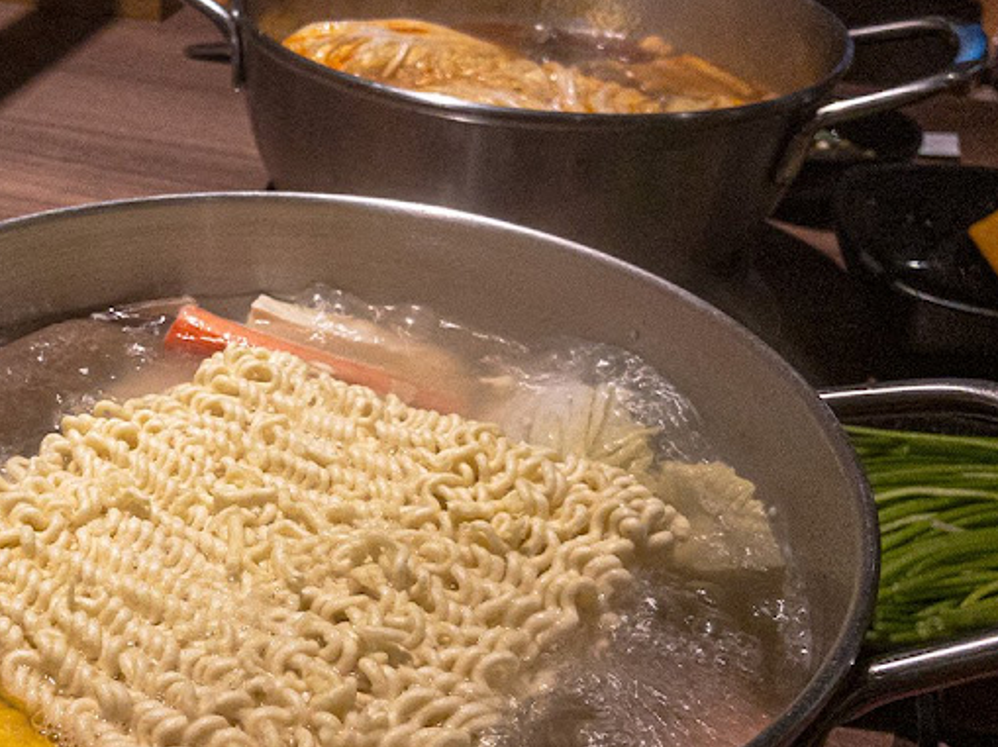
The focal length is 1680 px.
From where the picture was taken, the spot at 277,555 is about 32.8 centimetres away.
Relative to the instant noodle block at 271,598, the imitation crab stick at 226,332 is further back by 8.1 centimetres.
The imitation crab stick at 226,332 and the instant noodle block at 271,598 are 10.1 centimetres apart.
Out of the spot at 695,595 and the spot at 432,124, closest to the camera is the spot at 695,595.
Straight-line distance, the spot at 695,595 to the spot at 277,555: 8.6 centimetres.
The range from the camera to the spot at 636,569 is 34.0 centimetres.
